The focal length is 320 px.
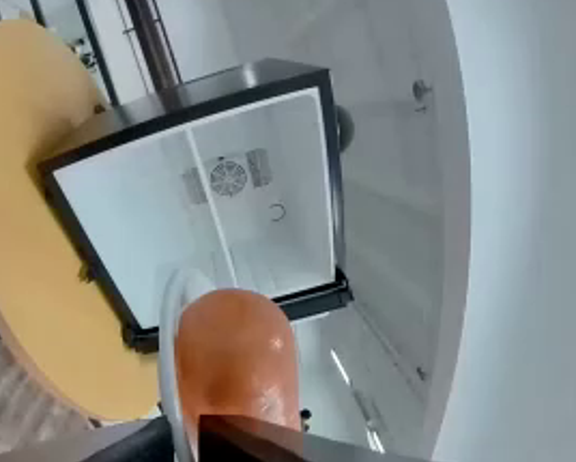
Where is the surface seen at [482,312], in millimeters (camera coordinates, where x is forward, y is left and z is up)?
(1853, -1151, -445)

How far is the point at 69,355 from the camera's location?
39.3 cm

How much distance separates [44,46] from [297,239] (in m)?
0.745

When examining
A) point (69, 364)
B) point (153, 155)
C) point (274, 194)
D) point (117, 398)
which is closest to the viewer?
point (69, 364)

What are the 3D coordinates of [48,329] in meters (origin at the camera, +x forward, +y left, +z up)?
(0.359, 0.331, -0.140)

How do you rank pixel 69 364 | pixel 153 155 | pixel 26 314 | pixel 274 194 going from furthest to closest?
pixel 274 194 > pixel 153 155 > pixel 69 364 > pixel 26 314

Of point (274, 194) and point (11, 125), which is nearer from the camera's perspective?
point (11, 125)

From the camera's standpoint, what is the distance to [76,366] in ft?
1.319

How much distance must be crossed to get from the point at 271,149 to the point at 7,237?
0.553 metres

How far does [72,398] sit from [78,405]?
0.022m

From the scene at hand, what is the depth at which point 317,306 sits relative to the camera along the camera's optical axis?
0.666 m

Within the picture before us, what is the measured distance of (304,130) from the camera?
58.6 cm

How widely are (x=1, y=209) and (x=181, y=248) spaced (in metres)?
0.481

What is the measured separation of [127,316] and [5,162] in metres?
0.389

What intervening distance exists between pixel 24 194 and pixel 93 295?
0.773ft

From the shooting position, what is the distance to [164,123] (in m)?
0.433

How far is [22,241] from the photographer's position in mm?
348

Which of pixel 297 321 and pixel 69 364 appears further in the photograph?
pixel 297 321

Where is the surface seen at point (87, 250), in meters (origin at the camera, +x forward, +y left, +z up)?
(0.494, 0.349, -0.031)

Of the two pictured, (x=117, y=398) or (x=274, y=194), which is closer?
(x=117, y=398)

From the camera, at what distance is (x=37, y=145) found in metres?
0.444

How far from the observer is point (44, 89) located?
505mm

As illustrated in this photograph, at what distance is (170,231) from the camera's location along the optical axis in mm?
745
